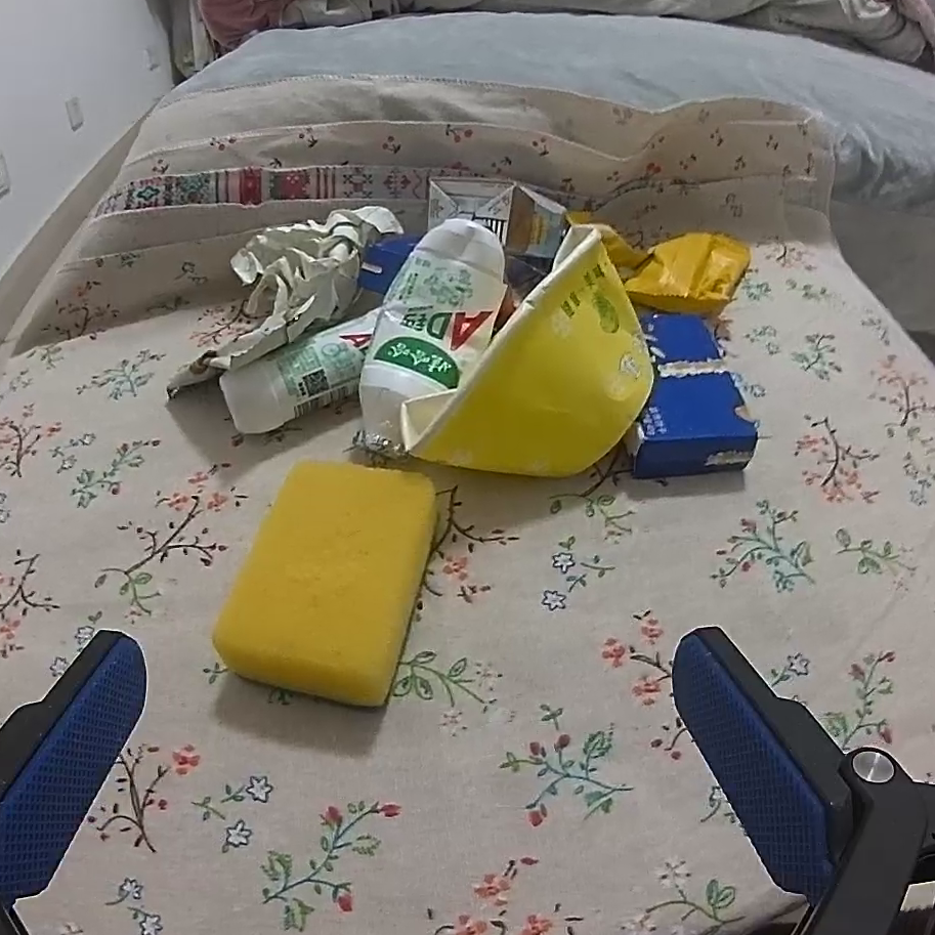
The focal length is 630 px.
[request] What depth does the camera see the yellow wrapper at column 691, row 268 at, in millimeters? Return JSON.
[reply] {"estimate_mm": 353}
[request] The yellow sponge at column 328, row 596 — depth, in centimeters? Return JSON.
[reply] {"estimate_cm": 20.6}
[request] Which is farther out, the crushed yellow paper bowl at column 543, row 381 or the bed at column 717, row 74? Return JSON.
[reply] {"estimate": "bed"}
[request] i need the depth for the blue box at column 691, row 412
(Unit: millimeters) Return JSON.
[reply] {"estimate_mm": 262}
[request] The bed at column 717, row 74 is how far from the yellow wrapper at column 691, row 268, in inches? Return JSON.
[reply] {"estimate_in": 12.6}
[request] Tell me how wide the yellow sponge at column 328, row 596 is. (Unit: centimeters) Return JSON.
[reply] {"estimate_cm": 6.2}
